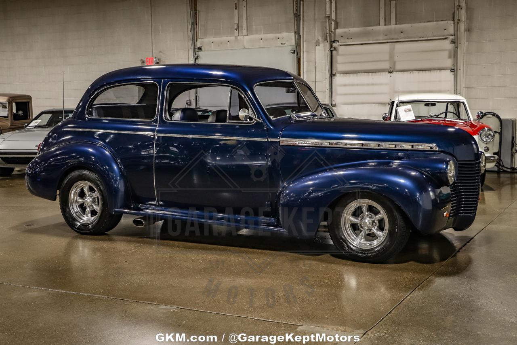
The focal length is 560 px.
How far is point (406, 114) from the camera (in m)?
7.520
